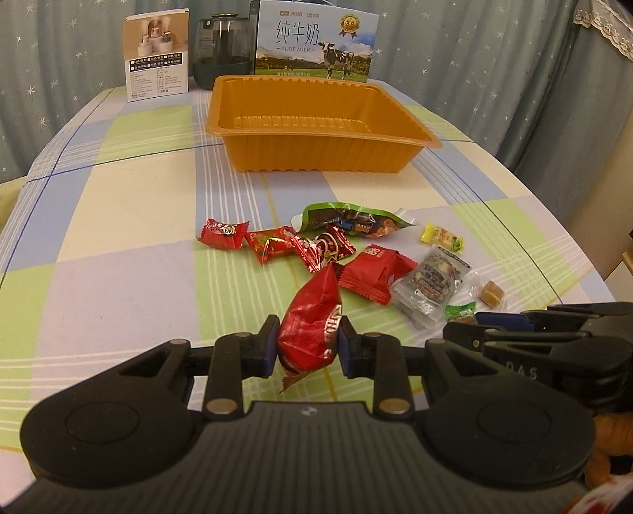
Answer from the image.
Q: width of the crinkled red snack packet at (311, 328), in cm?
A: 2.6 centimeters
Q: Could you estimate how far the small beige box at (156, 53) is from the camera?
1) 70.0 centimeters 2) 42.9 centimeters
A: 2
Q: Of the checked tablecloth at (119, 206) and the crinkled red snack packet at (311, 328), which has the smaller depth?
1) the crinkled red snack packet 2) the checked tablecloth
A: 1
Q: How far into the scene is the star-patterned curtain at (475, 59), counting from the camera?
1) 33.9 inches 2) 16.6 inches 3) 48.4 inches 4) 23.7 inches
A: 1
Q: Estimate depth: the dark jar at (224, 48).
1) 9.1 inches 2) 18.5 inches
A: 2
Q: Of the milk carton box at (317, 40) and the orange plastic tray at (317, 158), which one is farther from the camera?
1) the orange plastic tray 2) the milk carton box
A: 2
